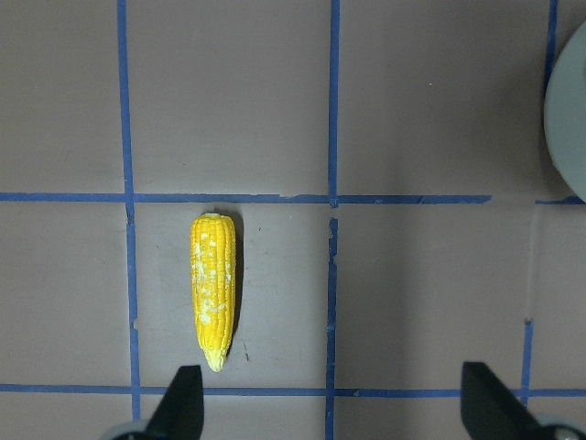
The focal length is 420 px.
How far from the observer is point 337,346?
512mm

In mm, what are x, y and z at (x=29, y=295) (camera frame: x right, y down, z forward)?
(-320, 91, 505)

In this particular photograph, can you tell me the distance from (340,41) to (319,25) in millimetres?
29

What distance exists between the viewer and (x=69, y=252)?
499 millimetres

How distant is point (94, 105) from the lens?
0.479m

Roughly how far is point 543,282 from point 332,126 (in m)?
0.310

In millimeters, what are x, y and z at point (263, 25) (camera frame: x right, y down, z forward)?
(-37, -215, 468)

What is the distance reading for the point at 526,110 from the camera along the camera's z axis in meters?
0.478

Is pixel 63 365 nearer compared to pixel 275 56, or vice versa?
pixel 275 56

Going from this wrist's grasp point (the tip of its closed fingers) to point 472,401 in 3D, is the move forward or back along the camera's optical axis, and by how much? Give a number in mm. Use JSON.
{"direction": "back", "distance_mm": 25}

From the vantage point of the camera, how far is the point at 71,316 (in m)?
0.508

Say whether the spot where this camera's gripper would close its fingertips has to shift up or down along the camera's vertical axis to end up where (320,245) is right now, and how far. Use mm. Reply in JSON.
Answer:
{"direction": "up", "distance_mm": 28}

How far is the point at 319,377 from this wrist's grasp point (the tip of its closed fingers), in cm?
38.1

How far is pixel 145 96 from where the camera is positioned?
1.568 feet

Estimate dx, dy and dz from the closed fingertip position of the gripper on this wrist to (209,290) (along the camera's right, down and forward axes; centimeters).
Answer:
(-10.9, 2.0, 30.8)

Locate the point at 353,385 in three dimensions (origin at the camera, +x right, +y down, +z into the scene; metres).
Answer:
(0.069, 0.203, 0.517)

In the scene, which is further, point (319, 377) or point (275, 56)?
point (319, 377)

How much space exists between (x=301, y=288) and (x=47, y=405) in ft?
1.144

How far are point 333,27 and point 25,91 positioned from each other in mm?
355

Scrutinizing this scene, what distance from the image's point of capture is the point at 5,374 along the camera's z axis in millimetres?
517

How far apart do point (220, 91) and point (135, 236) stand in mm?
195

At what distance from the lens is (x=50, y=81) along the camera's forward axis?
47.6 centimetres

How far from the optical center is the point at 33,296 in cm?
50.5

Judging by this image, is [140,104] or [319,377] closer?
[140,104]

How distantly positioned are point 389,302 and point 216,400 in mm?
244
